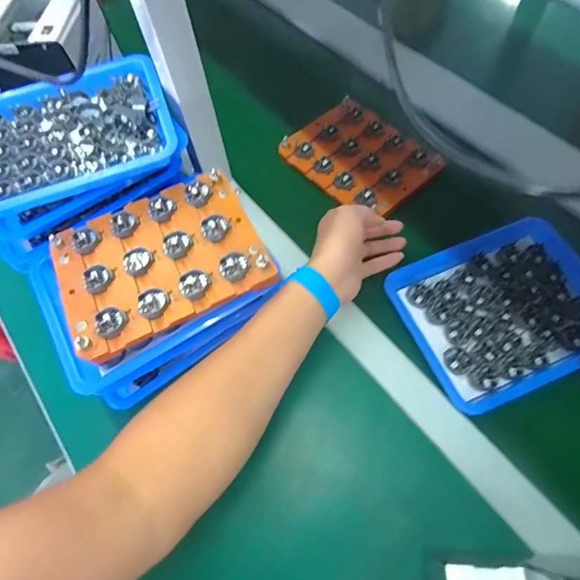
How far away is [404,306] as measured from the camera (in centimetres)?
47.9

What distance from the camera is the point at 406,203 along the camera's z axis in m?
0.586

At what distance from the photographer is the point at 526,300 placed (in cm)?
47.2

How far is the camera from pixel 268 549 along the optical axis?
1.258 ft

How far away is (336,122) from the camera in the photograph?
620 millimetres

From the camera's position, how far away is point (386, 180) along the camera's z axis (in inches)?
22.08

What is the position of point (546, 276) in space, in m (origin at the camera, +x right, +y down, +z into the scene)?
(0.296, -0.016, 0.487)

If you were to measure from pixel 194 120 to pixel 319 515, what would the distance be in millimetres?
428

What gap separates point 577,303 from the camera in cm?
46.6

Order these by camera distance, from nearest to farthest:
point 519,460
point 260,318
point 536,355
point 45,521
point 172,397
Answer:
point 45,521
point 172,397
point 260,318
point 536,355
point 519,460

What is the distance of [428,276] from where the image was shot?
0.491 metres

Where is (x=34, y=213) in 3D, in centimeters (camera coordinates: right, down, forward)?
(-26.4, -7.9, 43.5)

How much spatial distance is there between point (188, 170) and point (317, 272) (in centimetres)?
21.2

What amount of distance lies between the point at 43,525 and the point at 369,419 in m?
0.278

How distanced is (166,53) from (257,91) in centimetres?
80.6

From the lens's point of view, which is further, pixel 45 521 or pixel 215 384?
pixel 215 384

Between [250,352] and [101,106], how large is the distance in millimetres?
328

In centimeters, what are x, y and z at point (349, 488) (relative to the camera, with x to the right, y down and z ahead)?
(5.6, 18.6, 39.5)

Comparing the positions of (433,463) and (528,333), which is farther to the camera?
(528,333)

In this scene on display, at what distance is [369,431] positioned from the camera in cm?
41.1

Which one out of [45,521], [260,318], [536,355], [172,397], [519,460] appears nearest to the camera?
[45,521]

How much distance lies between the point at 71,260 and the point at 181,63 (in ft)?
0.742

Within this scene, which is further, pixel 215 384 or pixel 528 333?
pixel 528 333
